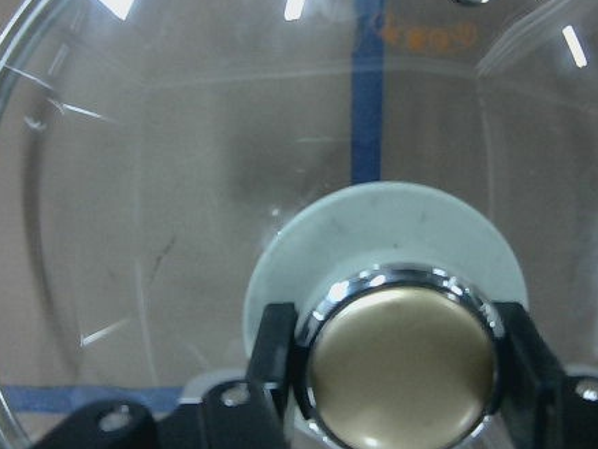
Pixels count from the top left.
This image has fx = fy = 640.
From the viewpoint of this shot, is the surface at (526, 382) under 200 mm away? Yes.
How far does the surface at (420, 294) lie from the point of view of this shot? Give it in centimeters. 13.2 cm.
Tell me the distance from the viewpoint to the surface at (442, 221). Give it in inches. 6.1 in.
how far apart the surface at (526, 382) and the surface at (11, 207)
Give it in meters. 0.144 m.
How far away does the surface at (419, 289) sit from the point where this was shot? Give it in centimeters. 13.3 cm.
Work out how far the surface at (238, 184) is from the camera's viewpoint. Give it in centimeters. 19.0 cm.
